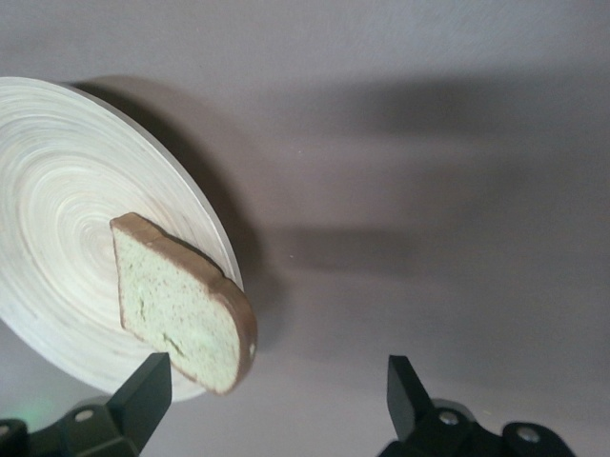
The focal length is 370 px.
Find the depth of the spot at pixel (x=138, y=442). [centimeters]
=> 12.0 centimeters.
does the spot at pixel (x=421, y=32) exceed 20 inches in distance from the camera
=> No.
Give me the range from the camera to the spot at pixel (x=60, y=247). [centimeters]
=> 34.9 centimeters.
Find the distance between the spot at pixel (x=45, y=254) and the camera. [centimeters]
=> 35.6 centimeters.
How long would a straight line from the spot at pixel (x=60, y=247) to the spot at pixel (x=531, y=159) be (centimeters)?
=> 39.4 centimeters.
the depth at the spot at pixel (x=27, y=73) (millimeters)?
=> 290 millimeters.
